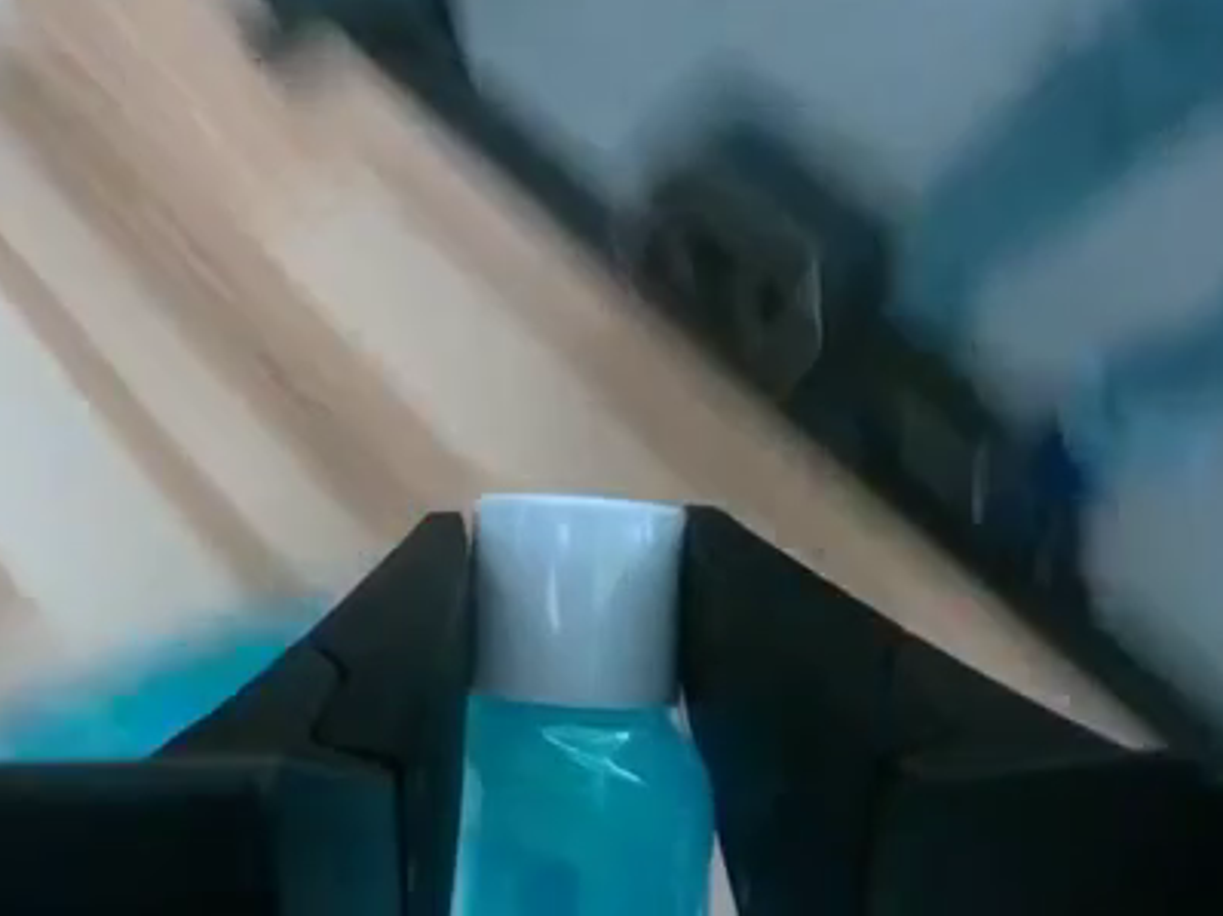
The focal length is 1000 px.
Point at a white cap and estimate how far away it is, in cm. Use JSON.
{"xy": [574, 549], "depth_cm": 9.5}
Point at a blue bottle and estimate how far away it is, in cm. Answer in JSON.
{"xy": [586, 804], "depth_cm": 9.0}
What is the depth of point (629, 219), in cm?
24.0
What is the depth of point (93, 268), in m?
0.232
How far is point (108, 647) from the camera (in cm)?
19.5
